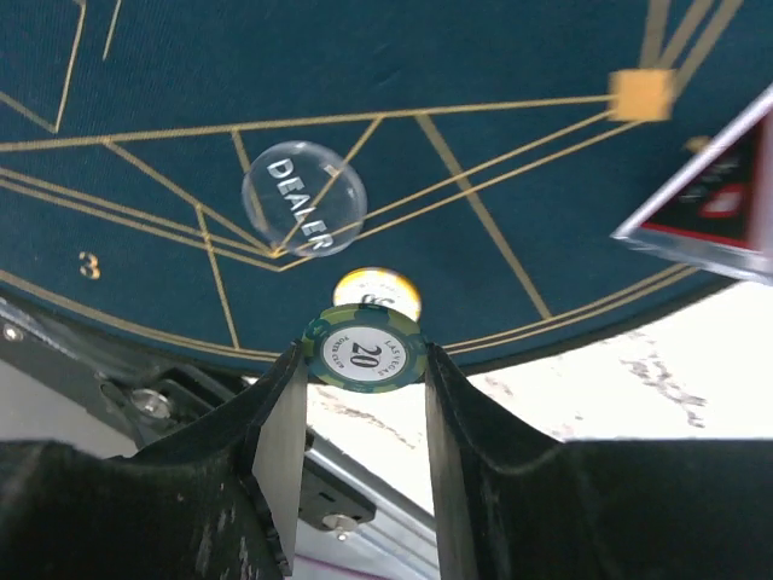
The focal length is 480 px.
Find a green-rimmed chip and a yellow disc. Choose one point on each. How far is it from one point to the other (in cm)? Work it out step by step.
Green-rimmed chip: at (360, 347), depth ≈ 14.3 cm
Yellow disc: at (382, 286), depth ≈ 21.7 cm
Difference in the image plane ≈ 2.0 cm
Depth difference = 21.7 - 14.3 = 7.4 cm
Total distance = sqrt(difference in the image plane^2 + depth difference^2) = sqrt(2.0^2 + 7.4^2) = 7.7 cm
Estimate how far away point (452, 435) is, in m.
0.079
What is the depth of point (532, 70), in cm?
15.0
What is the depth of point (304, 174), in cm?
18.5
